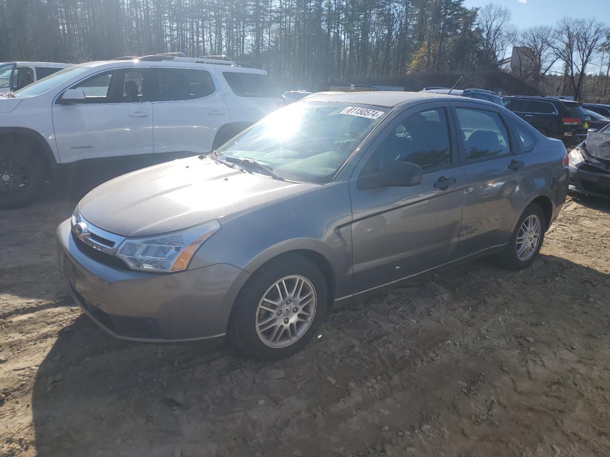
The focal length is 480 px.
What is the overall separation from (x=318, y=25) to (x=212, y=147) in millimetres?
58063

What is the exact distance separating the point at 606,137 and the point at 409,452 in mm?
8136

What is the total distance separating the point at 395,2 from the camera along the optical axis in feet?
196

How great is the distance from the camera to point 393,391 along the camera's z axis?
2.96 m

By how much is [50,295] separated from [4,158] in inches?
119

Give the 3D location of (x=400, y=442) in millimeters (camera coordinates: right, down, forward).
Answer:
(505, 1133, 2545)

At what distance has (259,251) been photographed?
2824 mm

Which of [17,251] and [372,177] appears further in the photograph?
[17,251]

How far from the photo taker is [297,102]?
4.54 meters

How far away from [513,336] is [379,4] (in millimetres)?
62679

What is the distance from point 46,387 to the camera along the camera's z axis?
2852 mm

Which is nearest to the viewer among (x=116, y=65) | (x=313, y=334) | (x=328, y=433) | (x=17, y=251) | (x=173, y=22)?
(x=328, y=433)

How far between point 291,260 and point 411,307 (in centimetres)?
150

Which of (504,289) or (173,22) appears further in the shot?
(173,22)

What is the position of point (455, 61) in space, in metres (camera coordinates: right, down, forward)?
(19.09, -21.21, 61.09)

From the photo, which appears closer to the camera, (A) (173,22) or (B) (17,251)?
(B) (17,251)

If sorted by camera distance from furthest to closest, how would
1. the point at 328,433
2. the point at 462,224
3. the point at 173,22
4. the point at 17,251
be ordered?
the point at 173,22 > the point at 17,251 > the point at 462,224 > the point at 328,433

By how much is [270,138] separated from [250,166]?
0.47 metres

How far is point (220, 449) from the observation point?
7.99ft

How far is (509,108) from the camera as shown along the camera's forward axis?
58.1 feet

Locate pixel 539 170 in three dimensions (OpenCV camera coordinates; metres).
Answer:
(2.30, -0.57, 4.73)

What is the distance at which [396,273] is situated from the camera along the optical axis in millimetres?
3717

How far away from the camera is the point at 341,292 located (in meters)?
3.38
